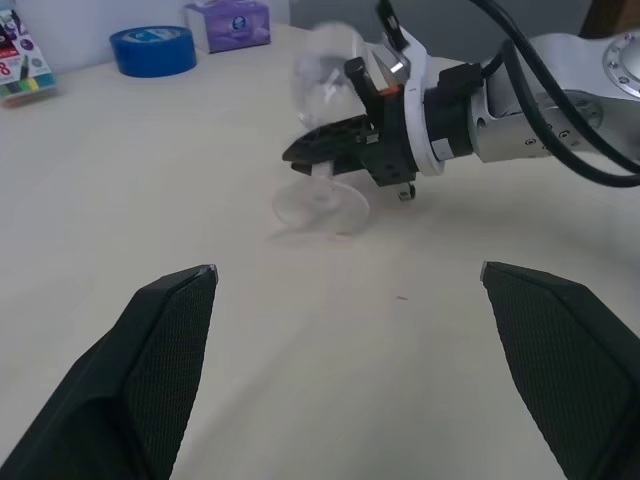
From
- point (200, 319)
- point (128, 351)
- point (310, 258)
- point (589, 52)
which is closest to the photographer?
point (128, 351)

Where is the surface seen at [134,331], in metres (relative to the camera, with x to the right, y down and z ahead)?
(-0.031, 0.015, 0.066)

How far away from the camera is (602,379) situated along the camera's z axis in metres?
0.062

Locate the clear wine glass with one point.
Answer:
(324,89)

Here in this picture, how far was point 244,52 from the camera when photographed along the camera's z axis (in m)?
0.702

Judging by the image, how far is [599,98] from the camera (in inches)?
8.34

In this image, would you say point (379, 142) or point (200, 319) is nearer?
point (200, 319)

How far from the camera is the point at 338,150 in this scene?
0.890 ft

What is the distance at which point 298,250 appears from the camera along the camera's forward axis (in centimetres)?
30.0

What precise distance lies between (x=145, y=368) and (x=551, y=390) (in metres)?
0.073

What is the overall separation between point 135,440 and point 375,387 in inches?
6.78

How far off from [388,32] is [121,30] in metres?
0.590

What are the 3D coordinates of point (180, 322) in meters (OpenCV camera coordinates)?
(-0.028, 0.016, 0.079)

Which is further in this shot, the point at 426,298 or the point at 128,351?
the point at 426,298

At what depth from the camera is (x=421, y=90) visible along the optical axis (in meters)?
0.245

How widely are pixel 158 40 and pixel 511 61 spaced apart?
531 millimetres

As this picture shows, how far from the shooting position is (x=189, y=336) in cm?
8.3

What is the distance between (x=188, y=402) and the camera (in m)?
0.080
